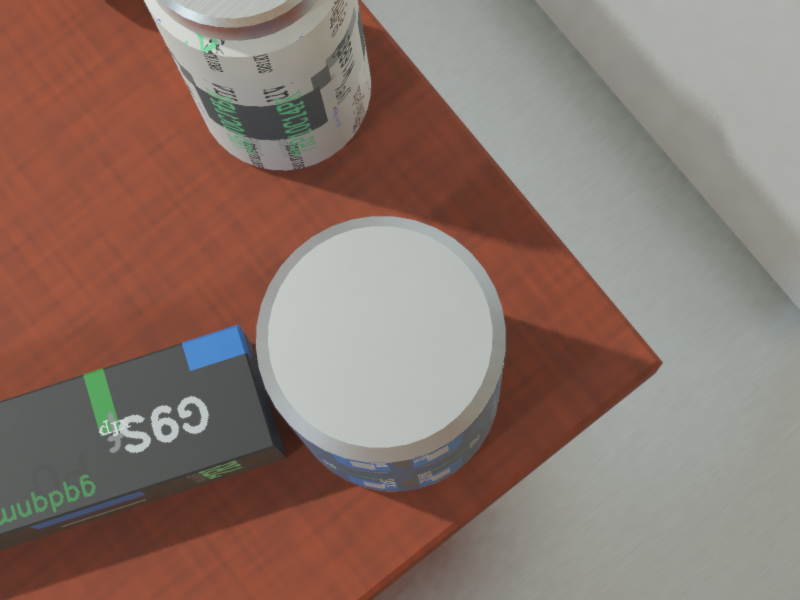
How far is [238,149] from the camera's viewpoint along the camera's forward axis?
0.616 m

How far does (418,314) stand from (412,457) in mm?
42

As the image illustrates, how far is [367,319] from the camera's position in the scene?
514 millimetres

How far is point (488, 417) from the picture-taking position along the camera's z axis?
55.7cm

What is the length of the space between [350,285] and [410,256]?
0.020 meters

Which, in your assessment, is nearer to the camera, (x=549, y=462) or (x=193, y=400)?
(x=193, y=400)

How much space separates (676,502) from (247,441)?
0.724 meters

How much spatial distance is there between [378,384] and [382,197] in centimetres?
13.9

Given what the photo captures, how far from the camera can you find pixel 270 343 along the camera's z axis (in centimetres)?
51.3

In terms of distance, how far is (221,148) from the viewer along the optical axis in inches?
25.18

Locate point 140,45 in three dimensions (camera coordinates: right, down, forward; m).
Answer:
(-0.096, -0.094, 0.648)

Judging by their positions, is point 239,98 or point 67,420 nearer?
point 239,98

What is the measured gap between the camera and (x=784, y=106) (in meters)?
1.028

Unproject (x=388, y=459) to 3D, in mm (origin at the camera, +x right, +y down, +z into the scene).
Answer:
(-3, 46, 509)

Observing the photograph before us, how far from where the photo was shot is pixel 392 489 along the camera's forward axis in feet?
1.970

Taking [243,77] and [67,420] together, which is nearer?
[243,77]

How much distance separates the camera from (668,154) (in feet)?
4.263
